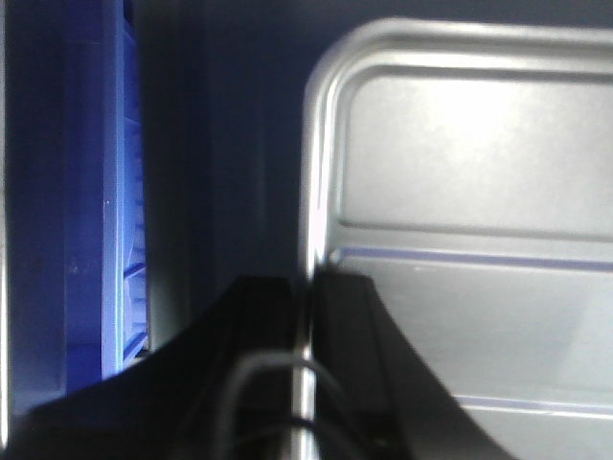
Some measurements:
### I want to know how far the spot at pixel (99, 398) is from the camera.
It's roughly 6.2 cm from the lens.

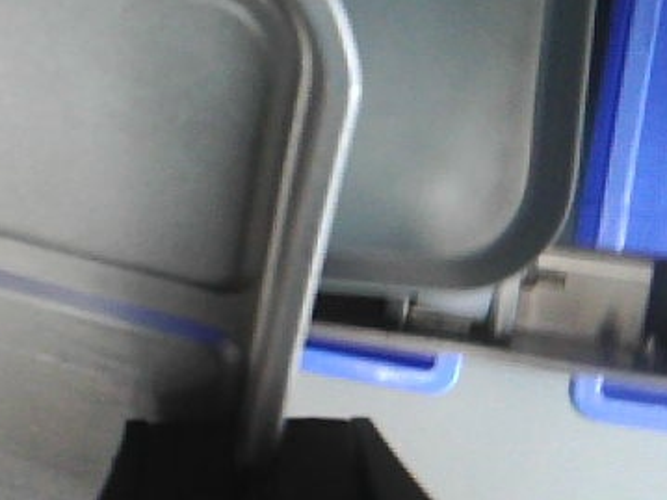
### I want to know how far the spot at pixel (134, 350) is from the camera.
It's roughly 13.5 cm from the lens.

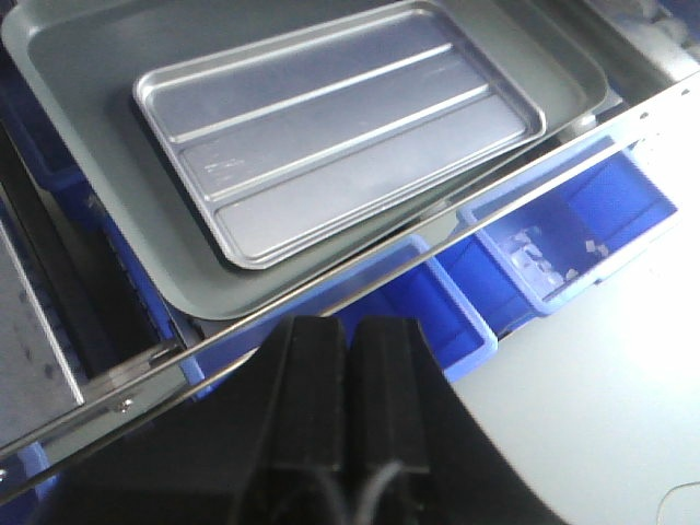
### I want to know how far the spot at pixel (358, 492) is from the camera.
It's roughly 7.3 cm from the lens.

